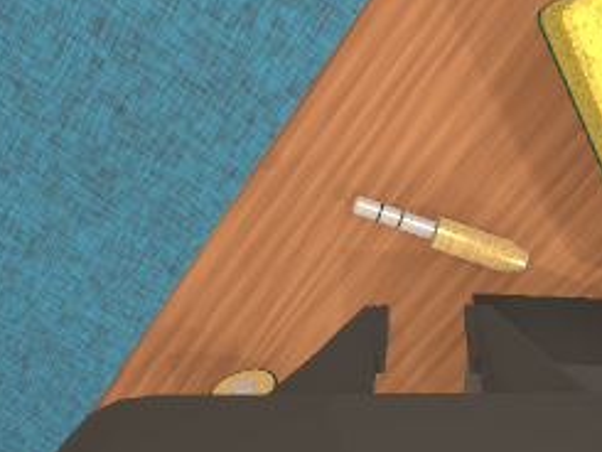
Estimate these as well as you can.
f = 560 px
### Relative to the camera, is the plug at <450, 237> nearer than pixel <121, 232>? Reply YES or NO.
YES

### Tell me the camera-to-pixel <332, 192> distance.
approx. 201 mm

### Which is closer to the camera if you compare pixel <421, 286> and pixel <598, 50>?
pixel <598, 50>

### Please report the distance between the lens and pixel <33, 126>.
approx. 1154 mm

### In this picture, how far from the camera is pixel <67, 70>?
approx. 1103 mm

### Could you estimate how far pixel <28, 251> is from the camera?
approx. 1251 mm

